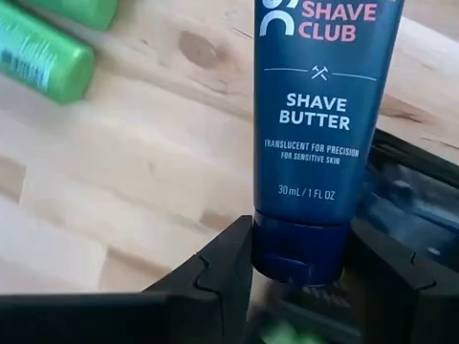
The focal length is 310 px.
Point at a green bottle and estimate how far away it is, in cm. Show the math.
Position in the image: (32, 53)
Edges: (6, 74), (36, 18)
Apparent span = sqrt((36 - 6)^2 + (74 - 18)^2) = 64 px
True span: about 3.6 cm
Distance = focal length * true span / apparent span = 310 * 3.6 / 64 = 17.4 cm
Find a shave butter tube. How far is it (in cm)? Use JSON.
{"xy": [324, 38], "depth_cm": 6.8}
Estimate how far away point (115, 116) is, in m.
0.206
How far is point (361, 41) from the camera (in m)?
0.068
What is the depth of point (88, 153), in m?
0.214
